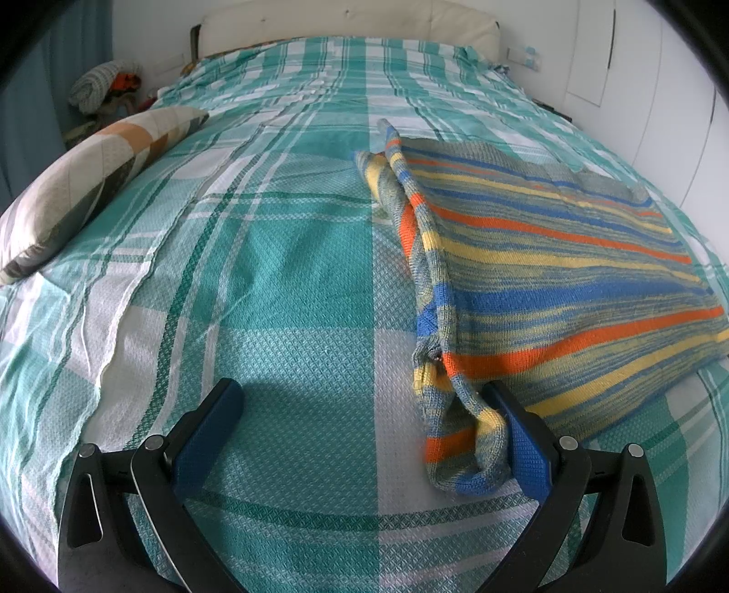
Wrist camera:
Give the depth of the spot at (x=418, y=122) relative to the camera.
approximately 30.8 centimetres

Guess how far the spot at (x=494, y=202) is from the lens.
approximately 16.7 centimetres

For this image, is the spot at (x=375, y=448) less than 4 centimetres away from the camera?
no

From this vantage point, how far off is the spot at (x=151, y=218)?
approximately 15.2 centimetres

quick q: the spot at (x=318, y=401) farther from cam than the spot at (x=396, y=147)?
no

Measure the spot at (x=151, y=218) to the spot at (x=318, y=401), straight line.
approximately 17.5 centimetres

